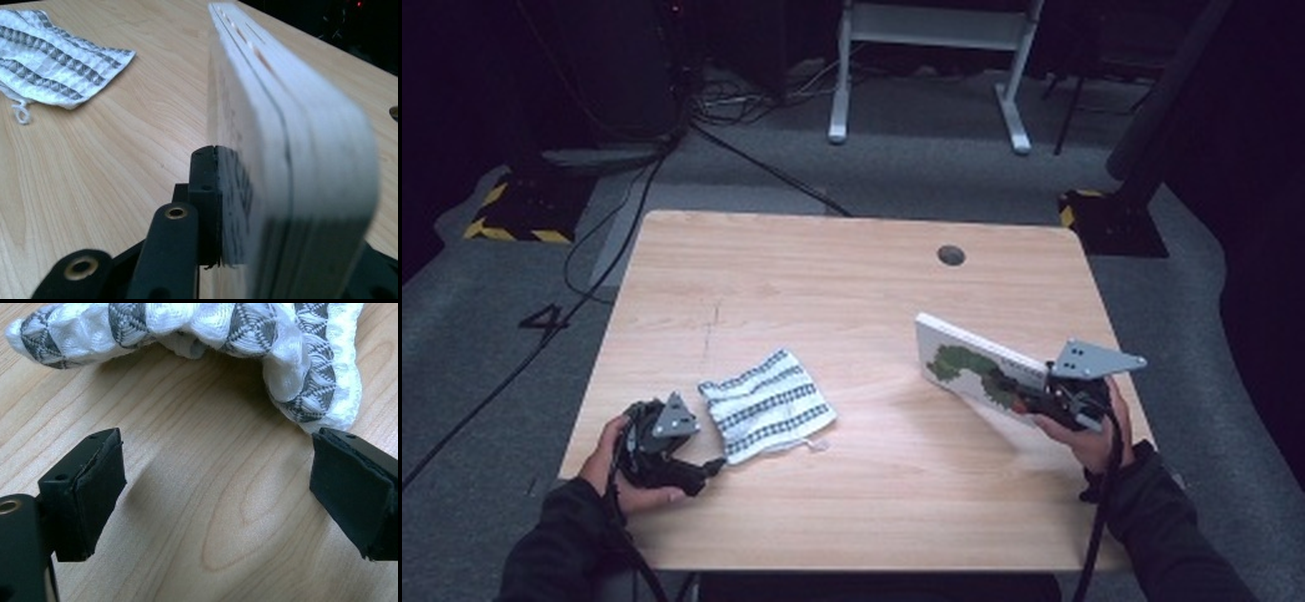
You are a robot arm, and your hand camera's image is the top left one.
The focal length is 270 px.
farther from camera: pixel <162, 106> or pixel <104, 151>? pixel <162, 106>
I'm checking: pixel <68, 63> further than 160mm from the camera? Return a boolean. true
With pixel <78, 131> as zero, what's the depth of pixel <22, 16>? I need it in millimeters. approximately 82mm
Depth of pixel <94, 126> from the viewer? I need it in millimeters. approximately 264mm
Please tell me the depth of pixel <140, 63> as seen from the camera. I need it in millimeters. approximately 355mm
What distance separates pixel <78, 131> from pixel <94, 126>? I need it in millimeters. approximately 15mm
